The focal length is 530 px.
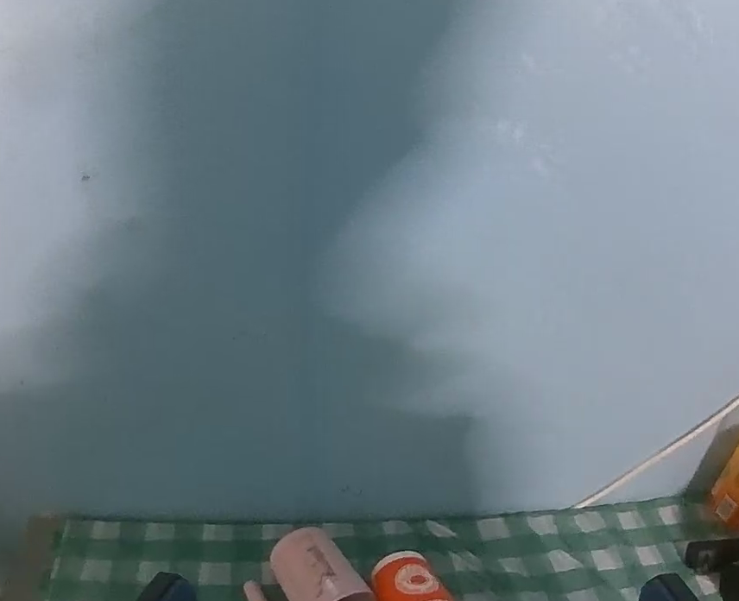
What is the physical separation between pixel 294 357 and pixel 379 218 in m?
0.143

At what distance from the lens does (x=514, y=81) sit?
37.1cm

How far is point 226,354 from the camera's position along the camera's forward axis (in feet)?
1.496

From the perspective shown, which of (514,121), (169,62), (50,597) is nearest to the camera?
(169,62)

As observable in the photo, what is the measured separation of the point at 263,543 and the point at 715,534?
1.889 feet

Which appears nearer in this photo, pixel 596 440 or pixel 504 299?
pixel 504 299

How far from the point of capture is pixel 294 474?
52.4 centimetres

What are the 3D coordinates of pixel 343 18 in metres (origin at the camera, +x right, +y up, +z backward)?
(-0.022, 0.206, -0.344)

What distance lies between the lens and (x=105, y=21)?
1.060 feet

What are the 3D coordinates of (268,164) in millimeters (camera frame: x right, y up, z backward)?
(-77, 105, -389)

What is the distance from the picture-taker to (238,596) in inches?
18.05

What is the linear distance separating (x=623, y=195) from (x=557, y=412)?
0.235 metres

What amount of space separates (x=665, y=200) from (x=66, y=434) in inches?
24.47

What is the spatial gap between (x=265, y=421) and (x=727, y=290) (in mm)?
489

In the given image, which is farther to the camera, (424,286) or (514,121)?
(424,286)

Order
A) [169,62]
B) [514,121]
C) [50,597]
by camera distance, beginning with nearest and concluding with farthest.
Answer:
[169,62] → [514,121] → [50,597]

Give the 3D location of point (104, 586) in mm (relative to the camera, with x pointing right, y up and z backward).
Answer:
(-289, -280, -447)

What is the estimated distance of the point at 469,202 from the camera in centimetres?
41.4

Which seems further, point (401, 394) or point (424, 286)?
point (401, 394)

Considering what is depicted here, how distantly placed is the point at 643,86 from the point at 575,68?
0.063 metres

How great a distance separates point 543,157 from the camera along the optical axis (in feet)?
1.310

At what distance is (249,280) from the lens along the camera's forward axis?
1.405 feet

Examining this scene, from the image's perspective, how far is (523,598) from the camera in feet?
1.535
